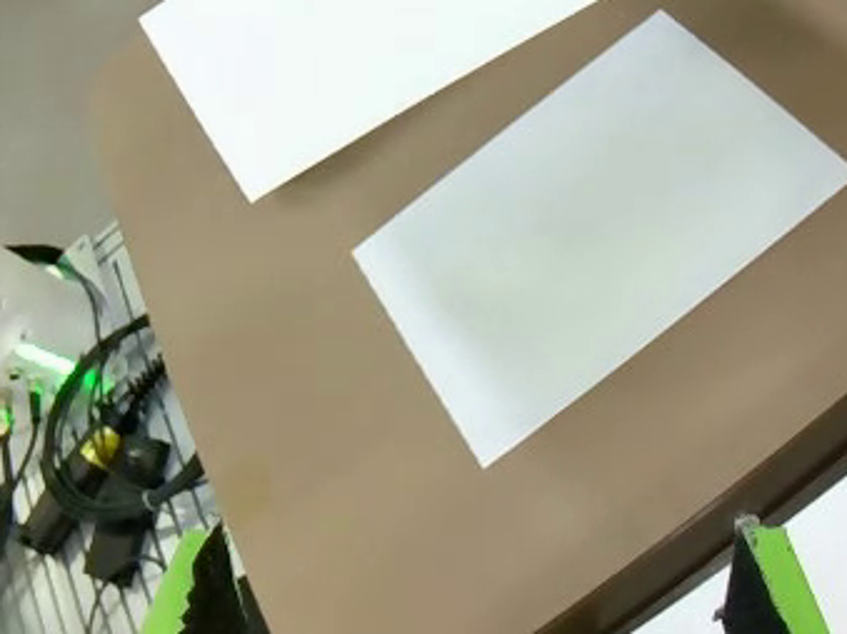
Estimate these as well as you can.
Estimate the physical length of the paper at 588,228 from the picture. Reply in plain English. The longest side of the paper at 588,228 is approximately 29.5 cm.
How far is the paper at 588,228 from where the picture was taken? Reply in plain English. The distance from the camera to the paper at 588,228 is 59.0 cm.
